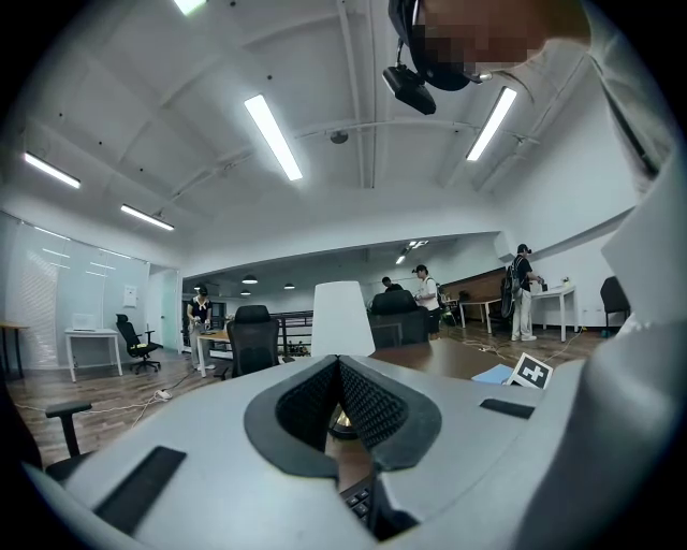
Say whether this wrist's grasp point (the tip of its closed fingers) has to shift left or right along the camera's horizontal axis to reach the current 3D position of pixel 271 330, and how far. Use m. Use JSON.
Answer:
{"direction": "left", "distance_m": 0.734}

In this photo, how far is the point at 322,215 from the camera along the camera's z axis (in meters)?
3.27

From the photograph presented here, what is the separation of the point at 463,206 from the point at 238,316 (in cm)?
437.3

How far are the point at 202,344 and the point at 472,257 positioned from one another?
7.00 metres

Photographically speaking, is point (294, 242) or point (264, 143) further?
point (294, 242)

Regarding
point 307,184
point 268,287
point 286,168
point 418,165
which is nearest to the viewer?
point 286,168

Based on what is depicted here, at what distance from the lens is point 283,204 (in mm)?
3414

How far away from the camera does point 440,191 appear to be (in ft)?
9.87

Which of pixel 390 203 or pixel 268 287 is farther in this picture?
pixel 268 287

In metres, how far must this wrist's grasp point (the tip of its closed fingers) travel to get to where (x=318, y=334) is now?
0.27

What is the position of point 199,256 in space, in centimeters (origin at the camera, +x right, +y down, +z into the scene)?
(-400.5, -52.8, 365.5)

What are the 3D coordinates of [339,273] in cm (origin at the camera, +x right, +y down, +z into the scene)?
(-8.8, -5.6, 563.4)

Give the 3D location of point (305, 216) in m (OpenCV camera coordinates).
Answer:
(-0.789, -1.257, 3.313)

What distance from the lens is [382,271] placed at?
5590 millimetres

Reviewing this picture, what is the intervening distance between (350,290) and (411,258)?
5.77m

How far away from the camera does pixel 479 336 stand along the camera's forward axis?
9.562 ft

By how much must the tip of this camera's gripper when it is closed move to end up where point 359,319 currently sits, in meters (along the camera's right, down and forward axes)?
(0.032, 0.054, 0.270)

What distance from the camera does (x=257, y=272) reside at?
5.54 meters

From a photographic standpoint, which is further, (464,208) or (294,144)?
(464,208)

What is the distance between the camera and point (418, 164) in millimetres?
2718

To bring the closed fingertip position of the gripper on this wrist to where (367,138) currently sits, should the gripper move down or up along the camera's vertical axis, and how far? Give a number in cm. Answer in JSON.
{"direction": "up", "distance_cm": 225.9}

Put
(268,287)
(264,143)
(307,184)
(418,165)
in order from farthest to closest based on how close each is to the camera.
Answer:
(268,287)
(307,184)
(418,165)
(264,143)

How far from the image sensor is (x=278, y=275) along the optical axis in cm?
554.7

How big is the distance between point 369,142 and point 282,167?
148.9 cm

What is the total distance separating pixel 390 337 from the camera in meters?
1.19

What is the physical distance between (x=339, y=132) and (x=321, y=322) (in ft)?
6.63

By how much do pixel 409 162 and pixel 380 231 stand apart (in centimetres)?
151.9
